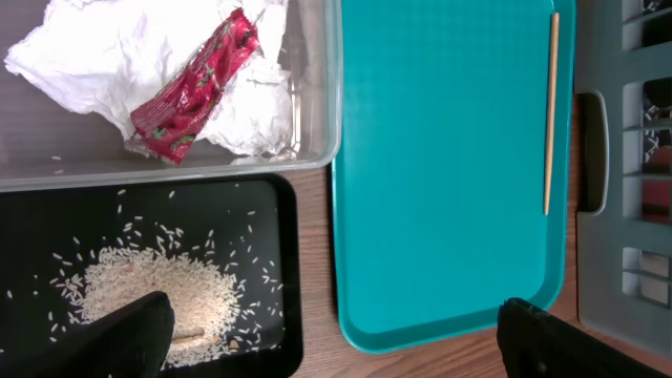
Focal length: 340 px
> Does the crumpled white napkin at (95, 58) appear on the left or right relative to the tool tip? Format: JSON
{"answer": "left"}
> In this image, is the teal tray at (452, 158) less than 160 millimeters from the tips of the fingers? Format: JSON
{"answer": false}
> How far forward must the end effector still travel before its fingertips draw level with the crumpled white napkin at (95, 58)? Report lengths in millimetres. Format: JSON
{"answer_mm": 200}
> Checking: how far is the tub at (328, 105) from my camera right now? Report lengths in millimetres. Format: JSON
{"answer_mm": 234}
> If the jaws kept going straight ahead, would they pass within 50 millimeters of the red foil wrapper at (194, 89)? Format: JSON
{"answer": false}
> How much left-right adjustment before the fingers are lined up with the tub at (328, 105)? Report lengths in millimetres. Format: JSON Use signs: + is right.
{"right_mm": -6}
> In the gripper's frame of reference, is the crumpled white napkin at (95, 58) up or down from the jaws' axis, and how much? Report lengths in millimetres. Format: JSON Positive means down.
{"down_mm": -50}
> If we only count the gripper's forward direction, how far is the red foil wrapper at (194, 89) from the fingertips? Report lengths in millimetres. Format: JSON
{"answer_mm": 186}
